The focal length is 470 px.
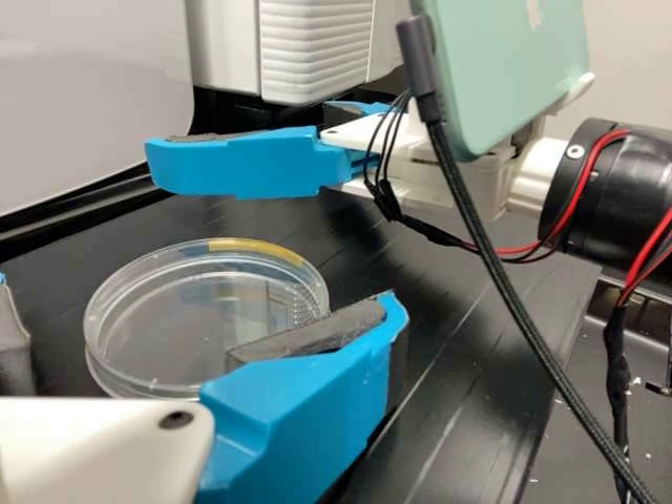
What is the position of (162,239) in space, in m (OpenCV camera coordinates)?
(-0.102, -0.006, 0.283)

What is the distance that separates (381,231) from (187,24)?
234mm

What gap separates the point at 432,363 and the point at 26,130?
263 millimetres

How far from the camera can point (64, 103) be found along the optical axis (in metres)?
0.293

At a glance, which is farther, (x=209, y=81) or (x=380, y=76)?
(x=380, y=76)

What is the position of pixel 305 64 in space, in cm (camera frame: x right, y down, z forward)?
(-2.2, -15.0, 38.1)

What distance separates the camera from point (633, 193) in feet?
0.571

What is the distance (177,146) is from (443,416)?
0.626ft

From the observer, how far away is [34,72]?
27.2 centimetres

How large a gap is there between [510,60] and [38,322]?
22.5 centimetres

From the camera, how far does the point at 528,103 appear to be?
17.9 cm

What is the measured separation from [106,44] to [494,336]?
291 mm

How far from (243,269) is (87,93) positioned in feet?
0.546

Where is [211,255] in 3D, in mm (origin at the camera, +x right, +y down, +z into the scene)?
(-63, 3, 245)

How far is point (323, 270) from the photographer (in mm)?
266

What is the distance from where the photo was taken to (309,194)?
26.1 cm

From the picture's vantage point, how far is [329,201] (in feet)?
1.130

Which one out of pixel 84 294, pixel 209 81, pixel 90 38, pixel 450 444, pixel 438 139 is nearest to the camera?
pixel 438 139

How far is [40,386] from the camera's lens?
0.609 feet

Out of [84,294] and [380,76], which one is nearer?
[84,294]

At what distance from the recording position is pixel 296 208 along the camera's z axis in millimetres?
331

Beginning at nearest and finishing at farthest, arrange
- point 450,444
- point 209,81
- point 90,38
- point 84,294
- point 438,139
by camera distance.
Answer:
point 438,139
point 450,444
point 84,294
point 90,38
point 209,81
